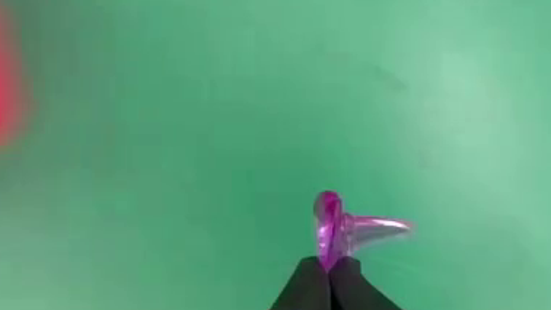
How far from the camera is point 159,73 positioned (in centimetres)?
15.9

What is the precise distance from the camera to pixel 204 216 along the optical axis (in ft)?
0.518

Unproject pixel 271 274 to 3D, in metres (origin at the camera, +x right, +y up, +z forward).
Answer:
(-0.001, -0.040, 0.155)

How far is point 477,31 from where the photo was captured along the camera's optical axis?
14.5 cm

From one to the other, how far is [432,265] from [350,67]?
2.67 inches

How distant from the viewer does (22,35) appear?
166mm

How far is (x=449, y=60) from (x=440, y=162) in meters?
0.031

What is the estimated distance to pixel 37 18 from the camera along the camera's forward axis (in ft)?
0.543

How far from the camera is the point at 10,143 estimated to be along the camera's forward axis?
0.167m

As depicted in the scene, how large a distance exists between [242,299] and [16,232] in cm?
8.5

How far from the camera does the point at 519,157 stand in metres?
0.144

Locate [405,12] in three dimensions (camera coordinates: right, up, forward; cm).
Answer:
(4.0, 4.3, 14.8)

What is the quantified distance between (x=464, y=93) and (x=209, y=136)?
81mm

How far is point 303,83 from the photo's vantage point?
0.153 meters

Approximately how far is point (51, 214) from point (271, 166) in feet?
0.264

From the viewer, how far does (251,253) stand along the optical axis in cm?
15.6

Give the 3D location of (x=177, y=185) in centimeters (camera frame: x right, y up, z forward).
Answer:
(-3.3, -1.1, 15.9)

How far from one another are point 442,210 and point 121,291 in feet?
0.367
